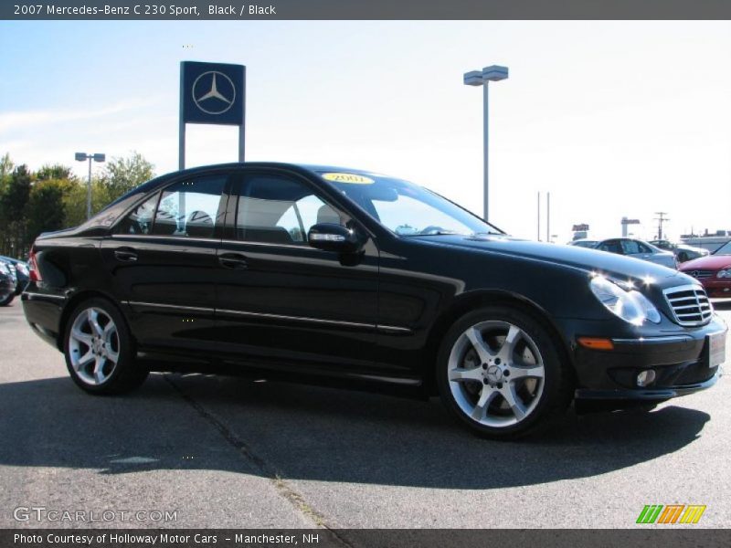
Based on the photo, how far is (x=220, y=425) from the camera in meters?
4.98

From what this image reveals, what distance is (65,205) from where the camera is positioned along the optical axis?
79.9m

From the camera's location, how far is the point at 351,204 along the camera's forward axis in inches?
203

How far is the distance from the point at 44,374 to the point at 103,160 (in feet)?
156

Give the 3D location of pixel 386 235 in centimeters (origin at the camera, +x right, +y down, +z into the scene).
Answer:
(12, -22, 494)

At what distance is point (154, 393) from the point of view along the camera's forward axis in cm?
615

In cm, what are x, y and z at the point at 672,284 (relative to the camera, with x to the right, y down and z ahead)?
(168, 6, 470)

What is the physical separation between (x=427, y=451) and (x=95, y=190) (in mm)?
72331

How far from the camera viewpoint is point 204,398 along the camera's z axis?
19.5ft

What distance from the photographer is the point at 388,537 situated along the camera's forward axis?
306 cm

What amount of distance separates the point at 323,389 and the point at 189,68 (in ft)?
26.4

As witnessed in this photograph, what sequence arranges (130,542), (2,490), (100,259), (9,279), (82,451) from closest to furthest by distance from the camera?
(130,542) → (2,490) → (82,451) → (100,259) → (9,279)

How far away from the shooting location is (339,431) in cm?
481

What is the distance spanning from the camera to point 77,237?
20.7ft

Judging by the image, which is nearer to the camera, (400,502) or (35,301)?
(400,502)

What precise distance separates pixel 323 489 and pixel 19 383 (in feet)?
12.6

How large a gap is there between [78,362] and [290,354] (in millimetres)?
1869

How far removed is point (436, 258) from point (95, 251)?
2.70 meters

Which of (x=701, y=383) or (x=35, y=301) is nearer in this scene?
(x=701, y=383)

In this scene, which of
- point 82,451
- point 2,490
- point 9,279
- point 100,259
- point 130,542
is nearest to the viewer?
point 130,542

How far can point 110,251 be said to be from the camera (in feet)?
19.7

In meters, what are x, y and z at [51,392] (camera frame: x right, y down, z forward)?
(-2.26, 0.85, 6.17)
